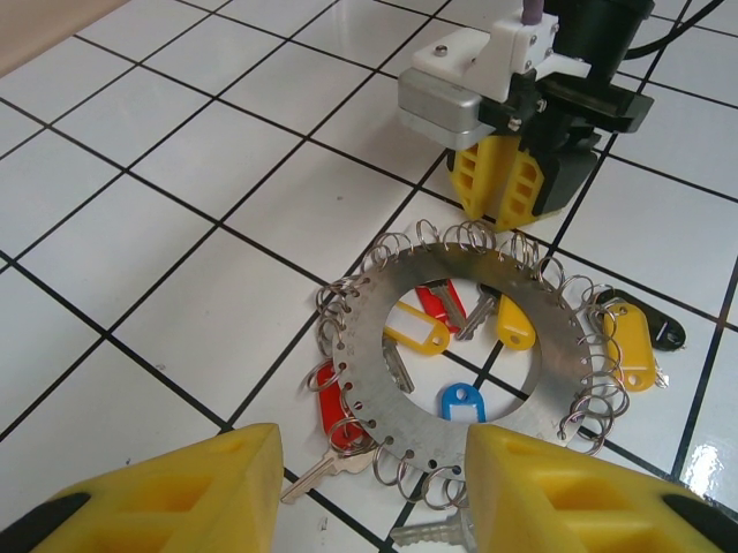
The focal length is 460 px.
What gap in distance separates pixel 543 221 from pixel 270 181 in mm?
194

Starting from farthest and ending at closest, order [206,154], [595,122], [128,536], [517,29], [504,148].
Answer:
1. [206,154]
2. [504,148]
3. [595,122]
4. [517,29]
5. [128,536]

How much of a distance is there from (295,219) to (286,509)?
180 millimetres

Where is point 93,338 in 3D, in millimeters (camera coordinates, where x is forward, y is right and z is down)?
(273, -165, 36)

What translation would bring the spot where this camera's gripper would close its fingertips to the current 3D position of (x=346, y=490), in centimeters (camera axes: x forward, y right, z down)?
(12.8, -1.1, 6.9)

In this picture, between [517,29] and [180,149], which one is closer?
[517,29]

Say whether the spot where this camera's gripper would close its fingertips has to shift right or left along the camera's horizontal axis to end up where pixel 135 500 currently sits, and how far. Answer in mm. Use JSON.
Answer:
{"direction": "left", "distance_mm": 35}

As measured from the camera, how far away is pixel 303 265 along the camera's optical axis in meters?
0.29

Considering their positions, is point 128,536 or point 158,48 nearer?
point 128,536

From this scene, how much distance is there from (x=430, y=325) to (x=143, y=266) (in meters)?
0.19

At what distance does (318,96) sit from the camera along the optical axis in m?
0.38

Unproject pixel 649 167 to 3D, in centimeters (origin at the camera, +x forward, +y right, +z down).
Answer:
(32.3, 20.2, -8.0)

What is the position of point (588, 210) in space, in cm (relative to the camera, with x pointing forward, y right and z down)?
(30.5, 14.9, -4.6)

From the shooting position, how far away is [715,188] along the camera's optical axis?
0.31 metres

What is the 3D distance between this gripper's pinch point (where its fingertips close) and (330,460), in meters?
0.15

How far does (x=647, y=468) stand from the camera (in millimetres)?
220

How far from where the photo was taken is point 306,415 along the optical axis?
24.2 centimetres

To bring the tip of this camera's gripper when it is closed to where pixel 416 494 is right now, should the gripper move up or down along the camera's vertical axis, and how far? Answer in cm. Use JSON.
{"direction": "down", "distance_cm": 7.0}

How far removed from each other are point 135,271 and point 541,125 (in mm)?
260

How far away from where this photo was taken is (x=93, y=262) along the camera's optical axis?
0.30 meters

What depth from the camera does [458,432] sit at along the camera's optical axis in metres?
0.23

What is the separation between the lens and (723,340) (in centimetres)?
25.2

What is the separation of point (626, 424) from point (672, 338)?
5.9 cm

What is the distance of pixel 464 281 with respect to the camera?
0.28 metres

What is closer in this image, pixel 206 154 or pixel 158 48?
pixel 206 154

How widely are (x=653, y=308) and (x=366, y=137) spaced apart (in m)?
0.23

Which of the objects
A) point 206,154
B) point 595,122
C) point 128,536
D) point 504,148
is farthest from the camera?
point 206,154
